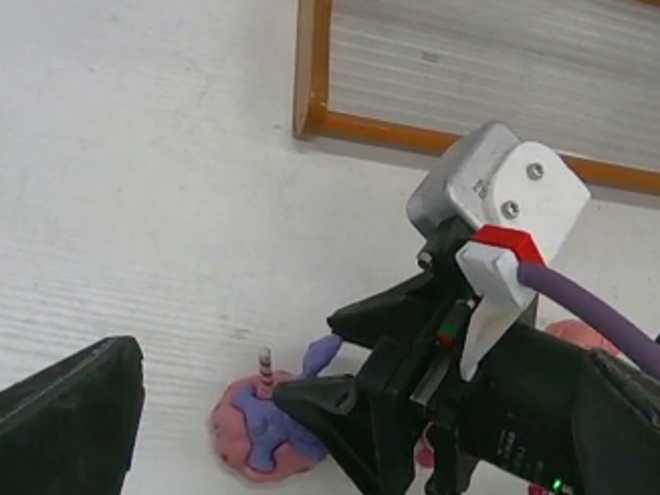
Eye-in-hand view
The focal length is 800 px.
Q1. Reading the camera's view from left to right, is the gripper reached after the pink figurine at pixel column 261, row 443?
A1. yes

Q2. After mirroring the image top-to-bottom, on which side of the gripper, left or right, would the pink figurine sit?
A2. left

